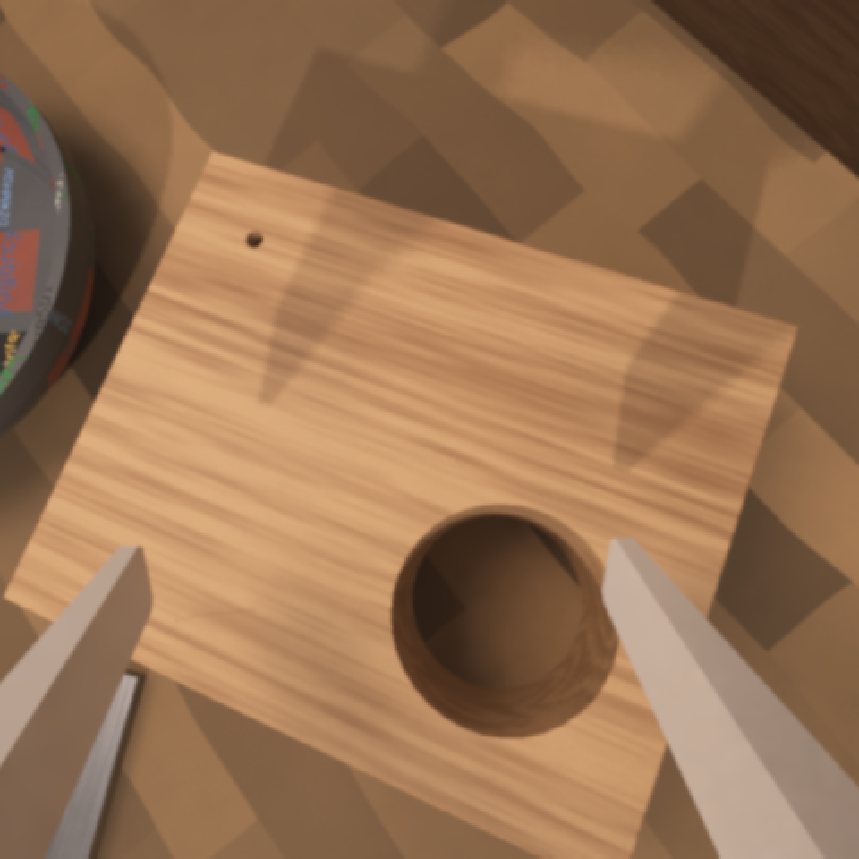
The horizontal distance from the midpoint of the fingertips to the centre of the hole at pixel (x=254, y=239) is 8.3 centimetres.
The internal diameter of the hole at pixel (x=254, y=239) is 0.4 centimetres.
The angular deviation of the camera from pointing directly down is 12°.
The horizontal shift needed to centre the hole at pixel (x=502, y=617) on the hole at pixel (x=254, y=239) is 10.2 centimetres.
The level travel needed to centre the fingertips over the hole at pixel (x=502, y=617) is 2.3 centimetres.
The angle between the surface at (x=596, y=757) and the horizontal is 0°.
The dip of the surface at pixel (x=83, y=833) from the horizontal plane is 1°.
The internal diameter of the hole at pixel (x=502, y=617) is 4.6 centimetres.
